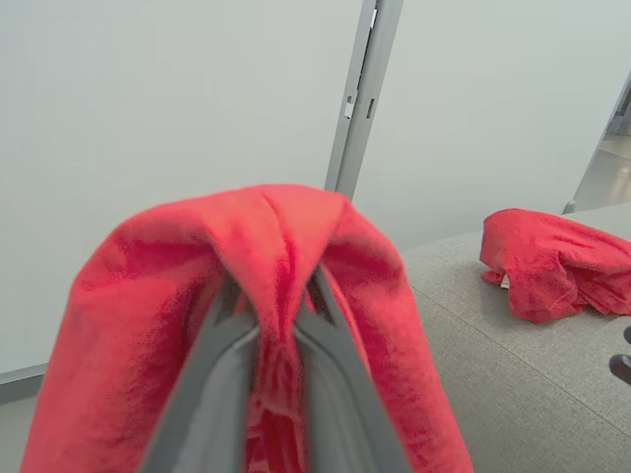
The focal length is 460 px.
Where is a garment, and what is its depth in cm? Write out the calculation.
Pixel: (571, 267)
Edges: (564, 316), (579, 223)
Size in pixels = sqrt((579 - 564)^2 + (316 - 223)^2) = 94 px
Real size: about 10.2 cm
Distance = focal length * real size / size in pixels = 460 * 10.2 / 94 = 49.9 cm
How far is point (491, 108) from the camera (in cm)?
99.0
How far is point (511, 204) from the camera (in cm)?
121.8
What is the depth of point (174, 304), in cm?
9.8
